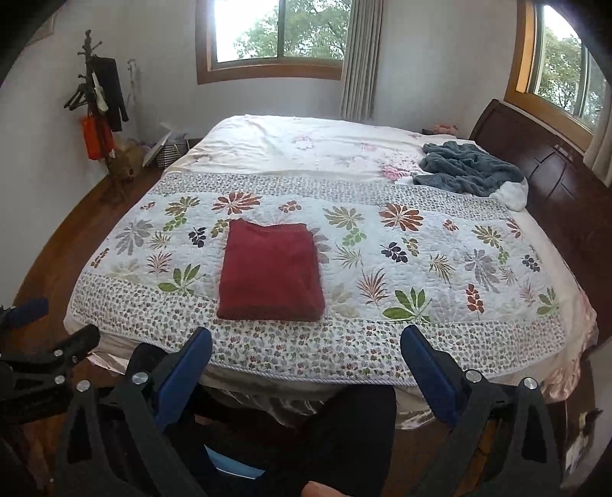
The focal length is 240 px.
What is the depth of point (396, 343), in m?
0.463
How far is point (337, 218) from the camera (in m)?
0.752
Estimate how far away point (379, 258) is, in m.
0.631
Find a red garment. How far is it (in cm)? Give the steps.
Location: (271, 264)
Edges: (222, 268), (319, 276)
Size in the image = sqrt((319 - 222)^2 + (276 - 268)^2) = 97 px
Real size ≈ 23.2 cm
Distance = focal length * real size / size in the image = 240 * 23.2 / 97 = 57.4 cm
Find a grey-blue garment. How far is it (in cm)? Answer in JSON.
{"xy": [459, 168], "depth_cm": 97.9}
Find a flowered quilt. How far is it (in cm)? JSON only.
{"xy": [447, 263], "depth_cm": 61.3}
